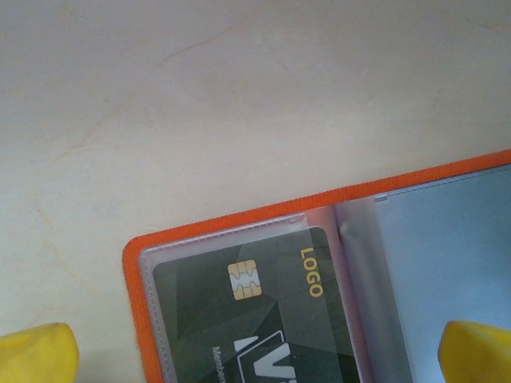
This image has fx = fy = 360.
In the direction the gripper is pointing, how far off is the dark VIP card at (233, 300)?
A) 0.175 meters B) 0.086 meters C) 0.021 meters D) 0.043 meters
C)
